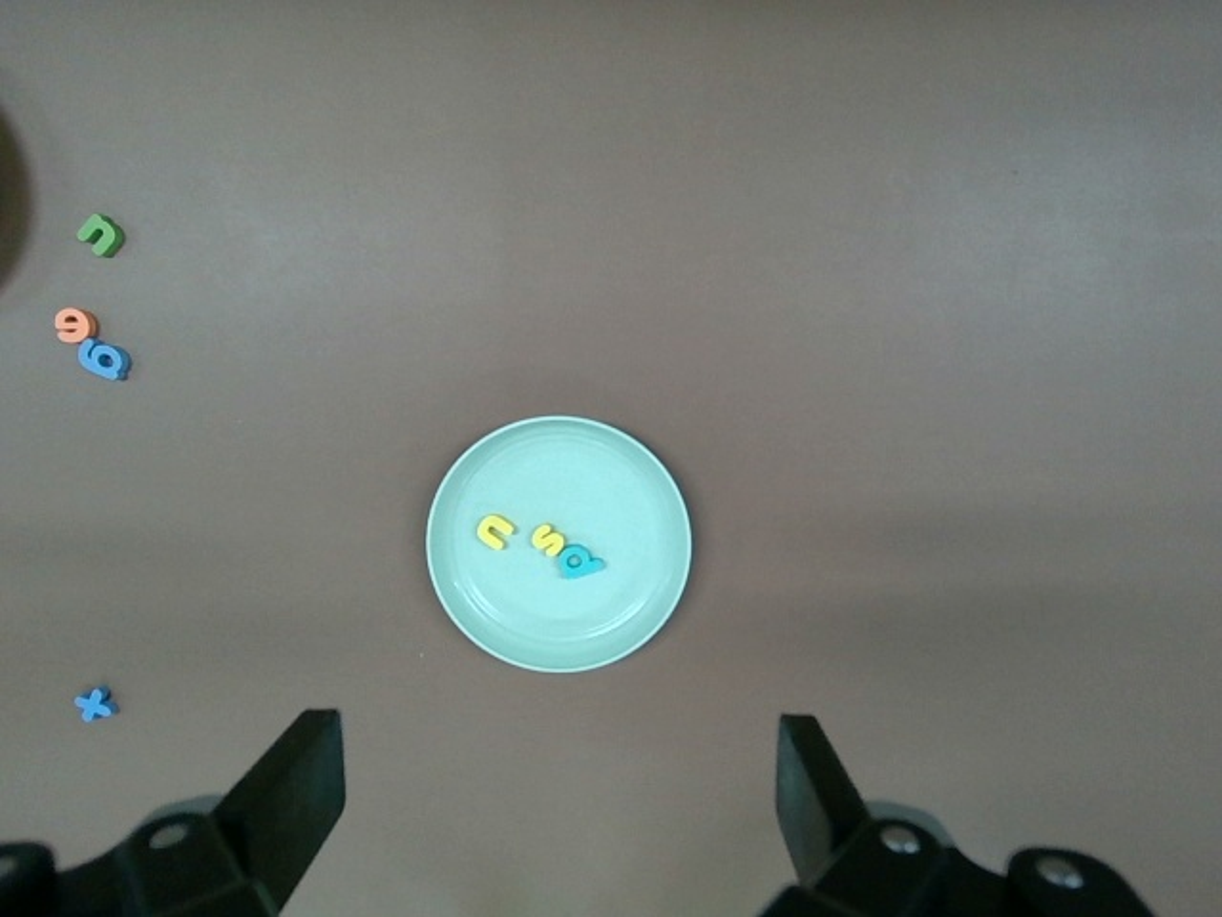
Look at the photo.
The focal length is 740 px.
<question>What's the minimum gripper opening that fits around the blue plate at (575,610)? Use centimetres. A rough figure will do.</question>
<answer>~20 cm.</answer>
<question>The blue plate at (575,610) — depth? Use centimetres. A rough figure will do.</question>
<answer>~58 cm.</answer>
